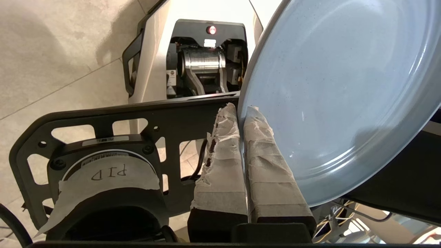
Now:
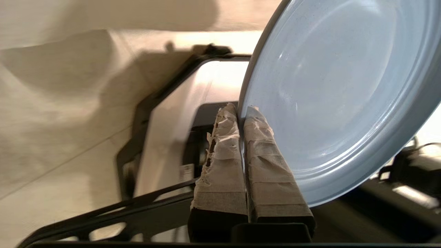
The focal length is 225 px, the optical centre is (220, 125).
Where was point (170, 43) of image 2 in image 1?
out of view
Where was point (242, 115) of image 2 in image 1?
on the gripper
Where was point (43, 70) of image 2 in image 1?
out of view
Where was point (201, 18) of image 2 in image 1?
out of view
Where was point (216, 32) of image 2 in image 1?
out of view
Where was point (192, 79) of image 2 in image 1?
out of view
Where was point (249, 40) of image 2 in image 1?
out of view
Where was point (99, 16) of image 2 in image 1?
out of view
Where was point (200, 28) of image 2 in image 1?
out of view
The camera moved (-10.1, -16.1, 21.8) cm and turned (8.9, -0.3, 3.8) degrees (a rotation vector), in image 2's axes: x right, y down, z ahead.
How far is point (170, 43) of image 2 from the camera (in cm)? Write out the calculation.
Same point in image 1: out of view, so can't triangulate
Estimated depth ≈ 63.8 cm
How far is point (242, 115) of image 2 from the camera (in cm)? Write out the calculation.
Same point in image 1: it moves with the camera, so can't triangulate
Estimated depth ≈ 13.6 cm
